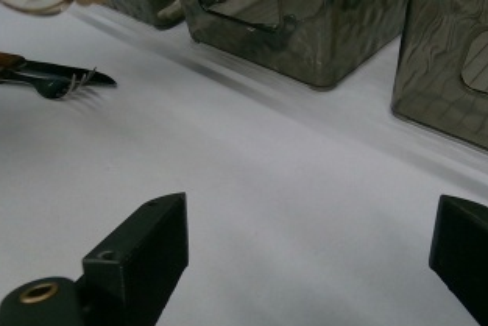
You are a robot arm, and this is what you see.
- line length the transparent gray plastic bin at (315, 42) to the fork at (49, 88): 8 inches
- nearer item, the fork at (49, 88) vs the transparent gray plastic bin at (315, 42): the transparent gray plastic bin
